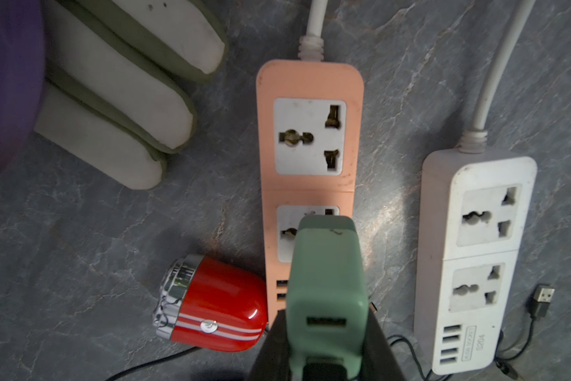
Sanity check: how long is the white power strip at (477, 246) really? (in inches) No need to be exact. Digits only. 6
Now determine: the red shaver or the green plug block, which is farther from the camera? red shaver
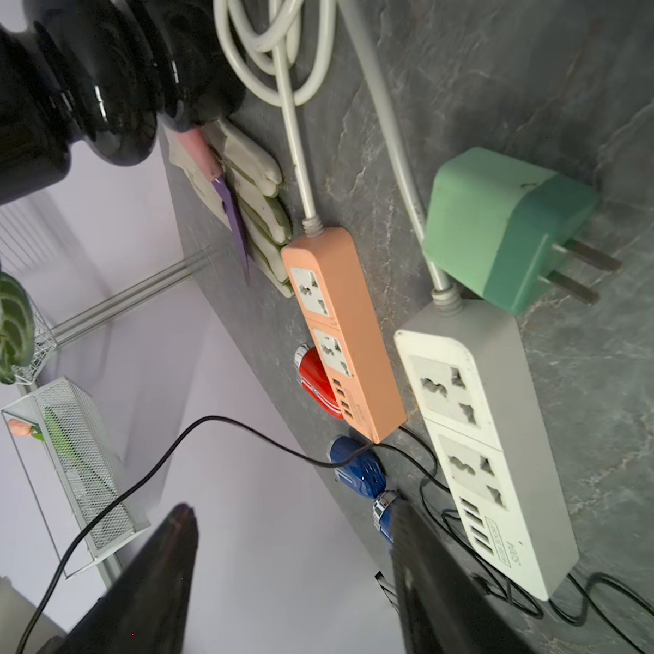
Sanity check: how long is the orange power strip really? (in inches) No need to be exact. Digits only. 6
